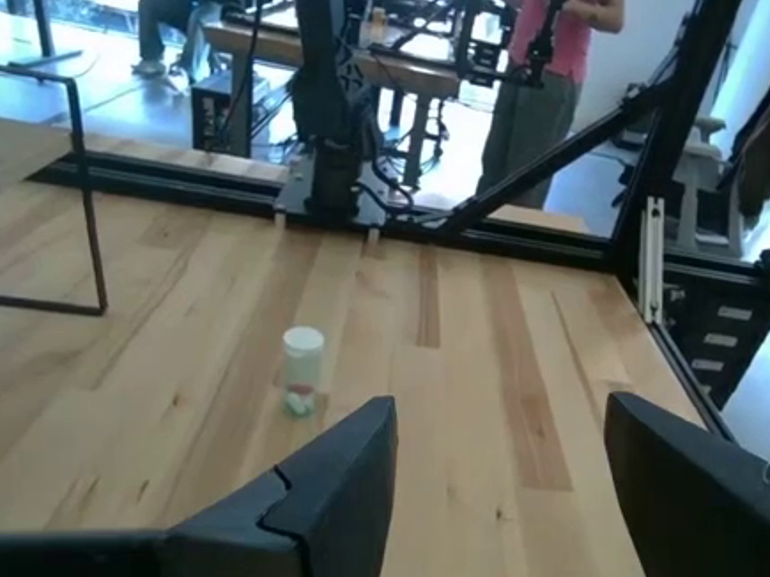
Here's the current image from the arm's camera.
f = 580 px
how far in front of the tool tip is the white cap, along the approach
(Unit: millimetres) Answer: 259 mm.
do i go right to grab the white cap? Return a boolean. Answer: False
